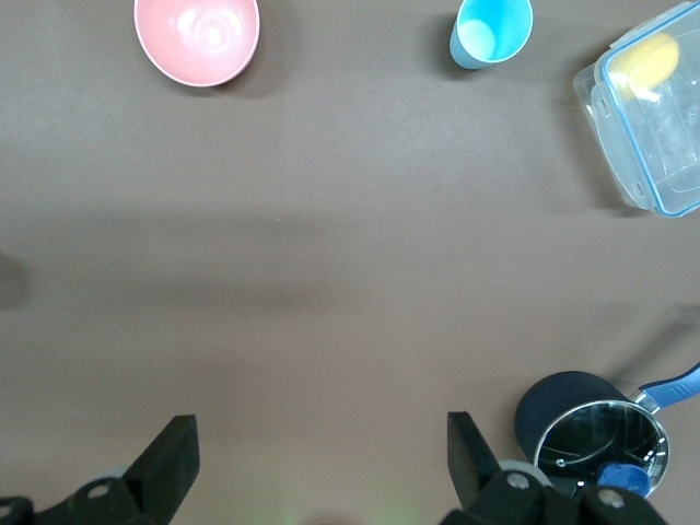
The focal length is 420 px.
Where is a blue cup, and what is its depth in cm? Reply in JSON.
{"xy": [492, 30], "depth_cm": 49.1}
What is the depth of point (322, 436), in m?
0.63
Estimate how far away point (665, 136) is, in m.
0.47
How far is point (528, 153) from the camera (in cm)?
53.0
